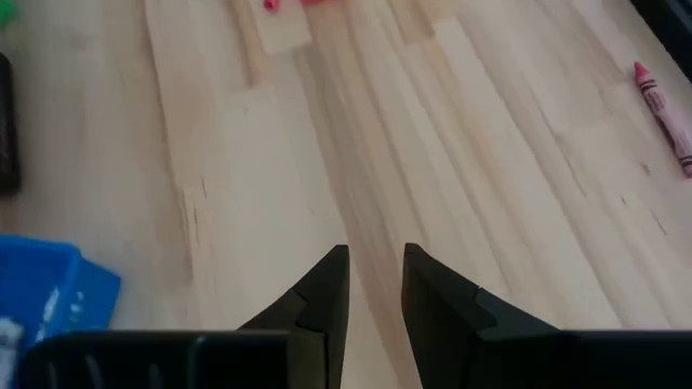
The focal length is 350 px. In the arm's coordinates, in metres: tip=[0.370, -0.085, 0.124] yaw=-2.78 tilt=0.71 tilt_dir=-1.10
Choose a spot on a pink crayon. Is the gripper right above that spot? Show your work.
Pink crayon: pixel (676, 129)
Going straight down, the gripper lands at: (376, 291)
Error right in the picture ≈ 0.213 m
Error up in the picture ≈ 0.109 m
Picture right, in the arm's axes = (cos(yaw), sin(yaw)) = (cos(-2.78), sin(-2.78)) = (-0.935, -0.354)
Picture up, in the arm's axes = (-sin(yaw), cos(yaw)) = (0.354, -0.935)
Move = error right · picture right + error up · picture up = 0.213 · (-0.935, -0.354) + 0.109 · (0.354, -0.935) = (-0.161, -0.177) m
Goal = tip + move = (0.370, -0.085) + (-0.161, -0.177) = (0.209, -0.262) m
Distance to move = √((-0.161)² + (-0.177)²) = 0.239 m
Lined up (within 0.02 m)? 0.239 ≥ 0.02, so no
